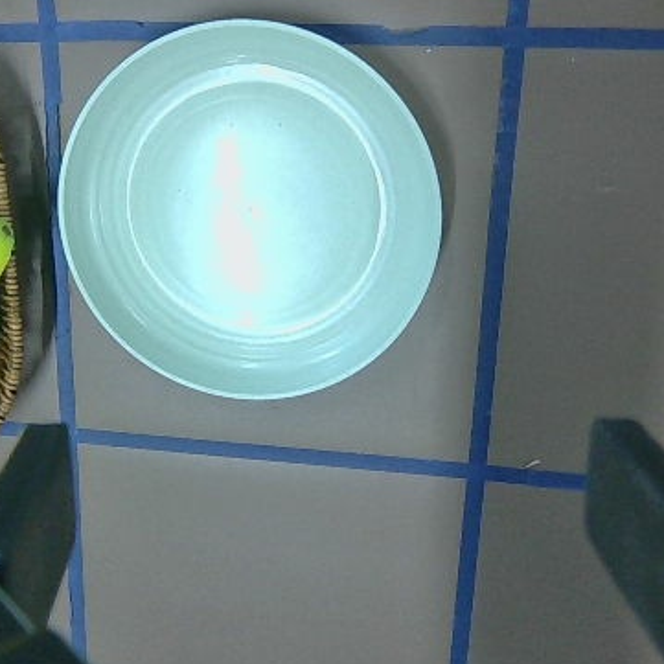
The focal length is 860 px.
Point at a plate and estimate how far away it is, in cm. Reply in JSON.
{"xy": [249, 201], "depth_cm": 45.2}
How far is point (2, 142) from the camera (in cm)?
47.4
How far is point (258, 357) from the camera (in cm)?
46.6
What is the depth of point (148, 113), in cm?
44.2
